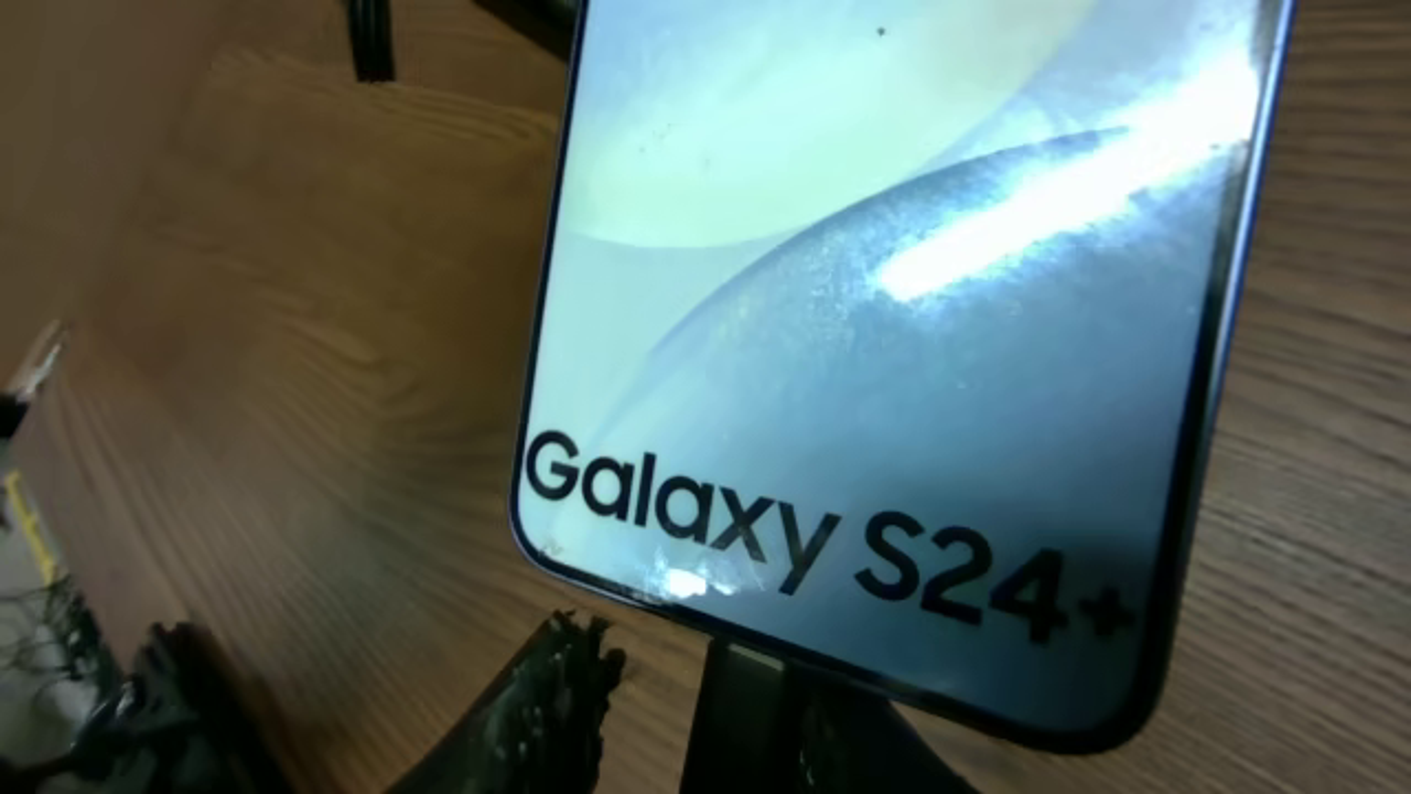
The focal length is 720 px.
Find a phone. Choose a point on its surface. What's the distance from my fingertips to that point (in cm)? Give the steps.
Where the fingertips would meet: at (697, 657), depth ≈ 9.5 cm
Phone: at (905, 197), depth ≈ 7.2 cm
Forward = object depth − fingertip depth = 7.2 − 9.5 = -2.3 cm
Right of the fingertips ≈ 2.1 cm
Down from the fingertips ≈ -5.5 cm
Distance = √(forward² + right² + down²) = √((-2.3)² + 2.1² + (-5.5)²) = 6.3 cm
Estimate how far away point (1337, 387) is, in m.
0.194
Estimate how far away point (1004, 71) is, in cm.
6.8
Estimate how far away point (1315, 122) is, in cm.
21.4
